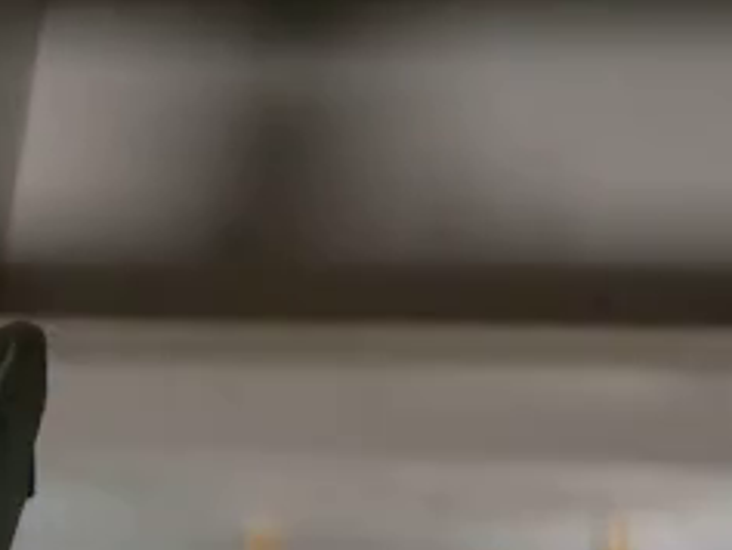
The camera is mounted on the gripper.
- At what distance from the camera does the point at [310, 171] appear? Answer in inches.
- Maybe 15.3 inches.
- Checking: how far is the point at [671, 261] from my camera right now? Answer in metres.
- That's 0.364 metres.
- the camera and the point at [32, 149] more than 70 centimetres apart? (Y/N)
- N
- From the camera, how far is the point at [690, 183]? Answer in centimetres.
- About 37.1 centimetres from the camera.
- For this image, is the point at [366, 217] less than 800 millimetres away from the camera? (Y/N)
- Y
